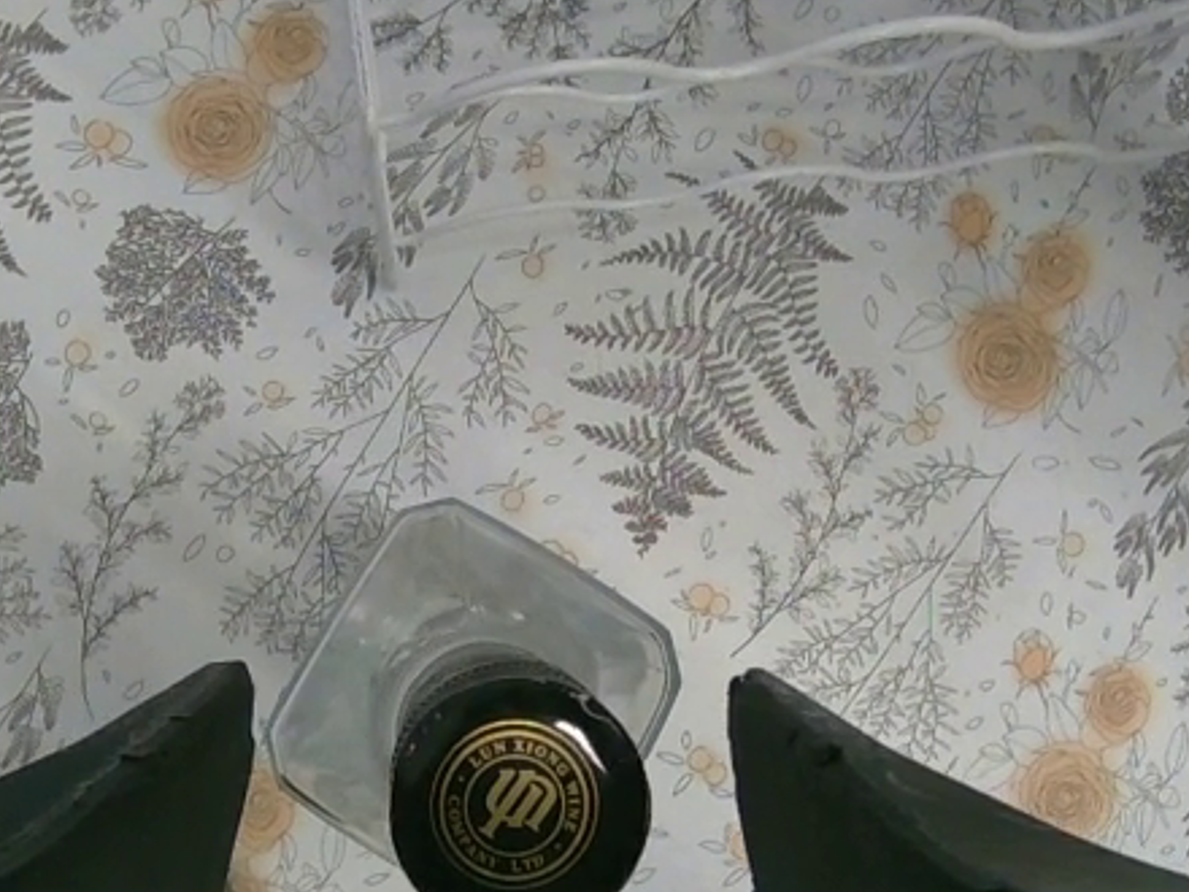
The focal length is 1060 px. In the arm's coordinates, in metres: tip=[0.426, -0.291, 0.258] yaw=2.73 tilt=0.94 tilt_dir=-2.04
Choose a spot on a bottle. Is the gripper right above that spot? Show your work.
Bottle: pixel (474, 712)
Spot straight below the gripper: (484, 689)
Offset right in the image ~ -0.003 m
Offset up in the image ~ 0.000 m
Image right, in the arm's axes = (cos(yaw), sin(yaw)) = (cos(2.73), sin(2.73)) = (-0.916, 0.400)
Image up, in the arm's axes = (-sin(yaw), cos(yaw)) = (-0.400, -0.916)
Move = offset right * image right + offset up * image up = -0.003 * (-0.916, 0.400) + 0.000 * (-0.400, -0.916) = (0.003, -0.001) m
Target = tip + move = (0.426, -0.291) + (0.003, -0.001) = (0.429, -0.292) m
Length of the move = sqrt(0.003**2 + (-0.001)**2) = 0.003 m
Lined up (within 0.02 m)? 0.003 < 0.02, so yes
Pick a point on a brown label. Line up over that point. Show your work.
Brown label: pixel (514, 793)
Spot straight below the gripper: (484, 689)
Offset right in the image ~ 0.001 m
Offset up in the image ~ -0.008 m
Image right, in the arm's axes = (cos(yaw), sin(yaw)) = (cos(2.73), sin(2.73)) = (-0.916, 0.400)
Image up, in the arm's axes = (-sin(yaw), cos(yaw)) = (-0.400, -0.916)
Move = offset right * image right + offset up * image up = 0.001 * (-0.916, 0.400) + (-0.008) * (-0.400, -0.916) = (0.002, 0.008) m
Target = tip + move = (0.426, -0.291) + (0.002, 0.008) = (0.428, -0.283) m
Length of the move = sqrt(0.002**2 + 0.008**2) = 0.008 m
Already lined up (within 0.02 m)? 0.008 < 0.02, so yes
